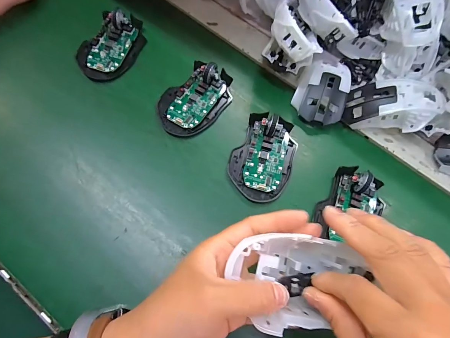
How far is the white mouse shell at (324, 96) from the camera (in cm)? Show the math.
Edges: (329, 62), (310, 123)
Actual span ≈ 8.3 cm
Span in pixels = √((329 - 310)² + (123 - 62)²) = 64 px
Focal length ≈ 270 px
Distance = focal length · actual span / span in pixels = 270 · 8.3 / 64 = 35.0 cm
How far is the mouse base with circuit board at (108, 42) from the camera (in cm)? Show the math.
Edges: (133, 15), (89, 79)
Actual span ≈ 10.3 cm
Span in pixels = √((133 - 89)² + (79 - 15)²) = 78 px
Distance = focal length · actual span / span in pixels = 270 · 10.3 / 78 = 35.7 cm
